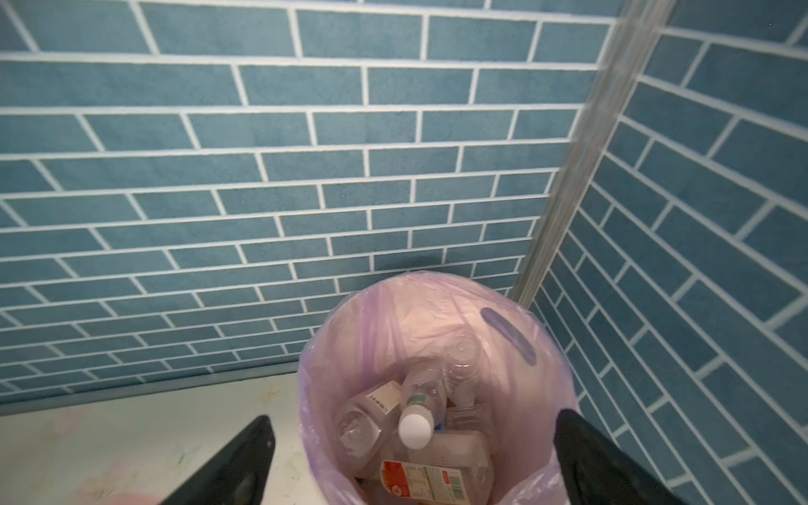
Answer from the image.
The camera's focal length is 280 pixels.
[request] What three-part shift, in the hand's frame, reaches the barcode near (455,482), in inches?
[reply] 2.0 inches to the right, 9.6 inches down and 4.4 inches forward
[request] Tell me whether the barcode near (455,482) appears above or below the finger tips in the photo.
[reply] below
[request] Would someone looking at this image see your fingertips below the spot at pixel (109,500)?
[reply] no
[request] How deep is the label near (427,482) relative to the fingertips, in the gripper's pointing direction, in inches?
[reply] 4.8 inches
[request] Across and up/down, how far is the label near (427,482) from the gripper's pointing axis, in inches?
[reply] 0.8 inches to the right and 10.4 inches down
